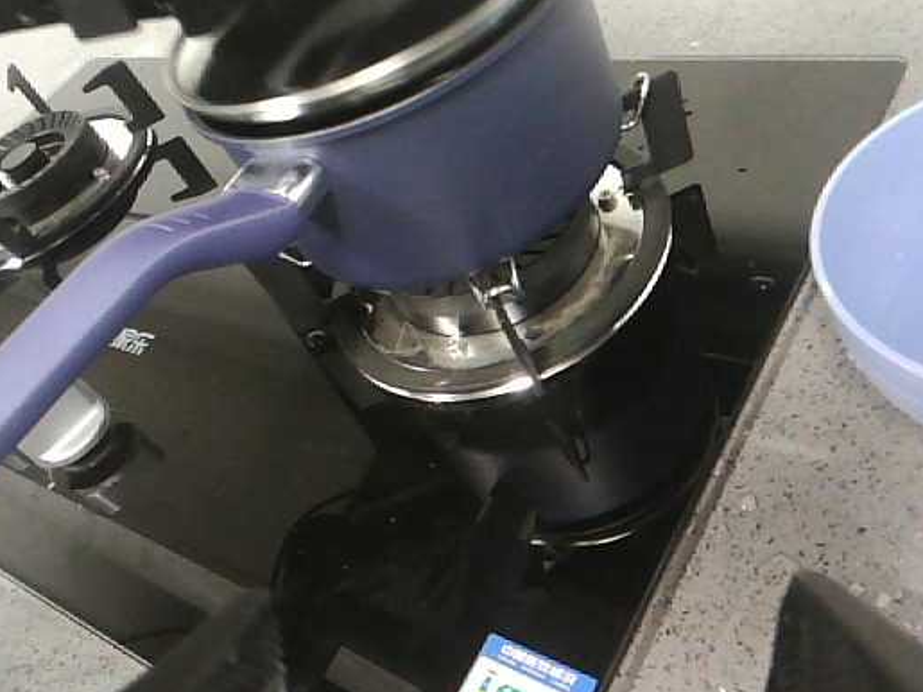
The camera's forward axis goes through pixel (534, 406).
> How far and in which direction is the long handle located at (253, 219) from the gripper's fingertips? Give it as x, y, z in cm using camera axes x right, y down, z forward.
-9.3, -9.3, 17.3
